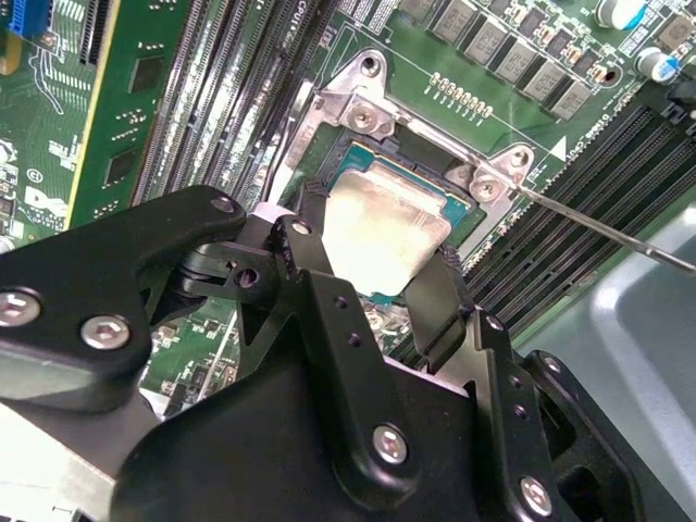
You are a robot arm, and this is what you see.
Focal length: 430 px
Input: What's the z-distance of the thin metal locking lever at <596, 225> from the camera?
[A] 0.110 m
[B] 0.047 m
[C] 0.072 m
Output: A
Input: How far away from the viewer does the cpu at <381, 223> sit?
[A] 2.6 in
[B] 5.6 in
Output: B
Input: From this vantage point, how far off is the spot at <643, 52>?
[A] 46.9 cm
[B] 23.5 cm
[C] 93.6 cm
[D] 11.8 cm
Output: D
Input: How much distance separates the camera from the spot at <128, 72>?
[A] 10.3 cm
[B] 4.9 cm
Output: A
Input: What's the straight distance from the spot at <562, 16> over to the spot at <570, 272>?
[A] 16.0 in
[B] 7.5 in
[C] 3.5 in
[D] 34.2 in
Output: C
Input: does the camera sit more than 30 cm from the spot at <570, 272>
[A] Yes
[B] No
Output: B
